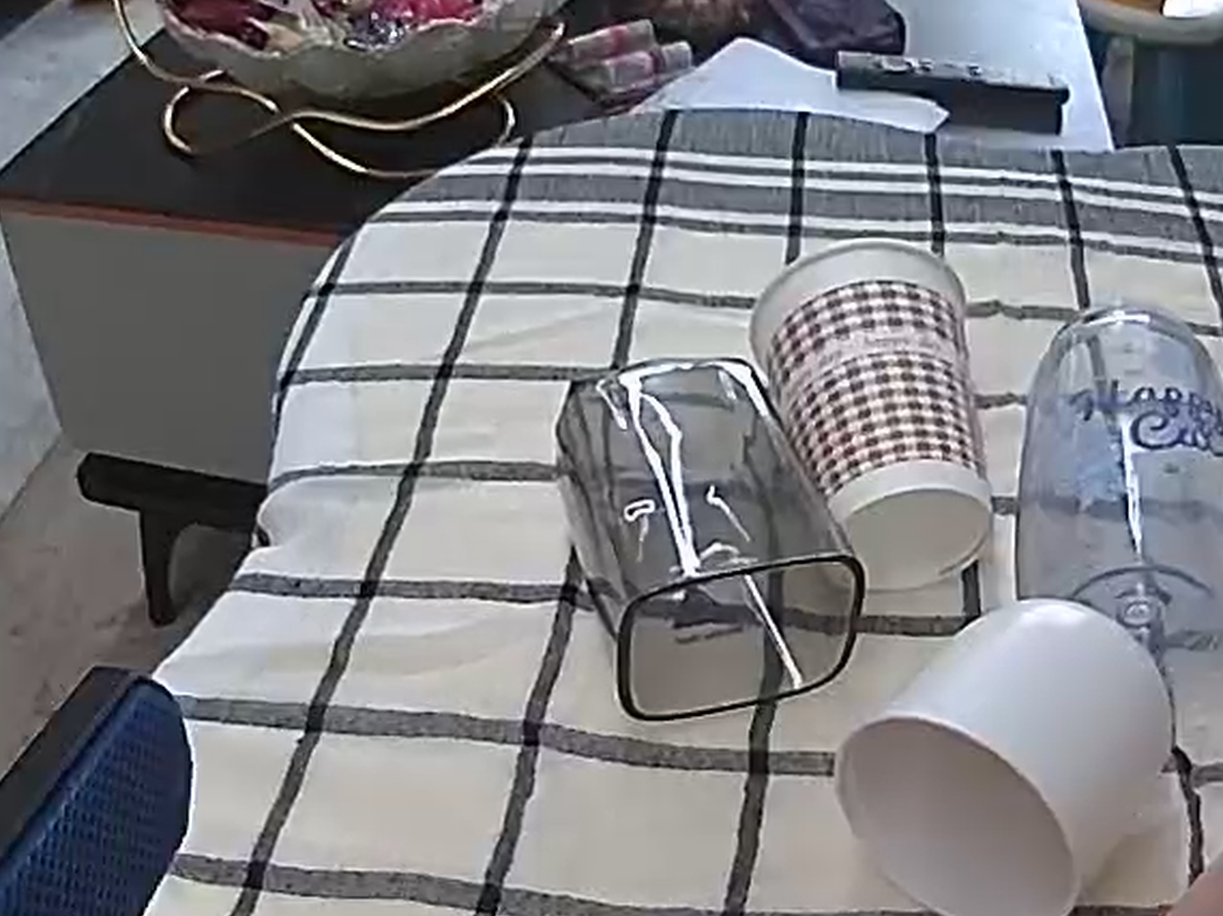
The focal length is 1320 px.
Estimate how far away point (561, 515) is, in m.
0.420
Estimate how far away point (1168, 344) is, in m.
0.399
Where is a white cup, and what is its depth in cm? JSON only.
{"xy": [990, 790], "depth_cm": 27.9}
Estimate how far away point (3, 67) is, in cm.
181.1
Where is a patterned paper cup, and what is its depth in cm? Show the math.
Location: (859, 344)
Endpoints: (822, 249), (969, 561)
Span in pixels = √((969 - 822)² + (561 - 249)²) = 345 px
Physical span ≈ 11.0 cm
Depth = focal length × physical span / span in pixels = 1320 × 11.0 / 345 = 42.1 cm
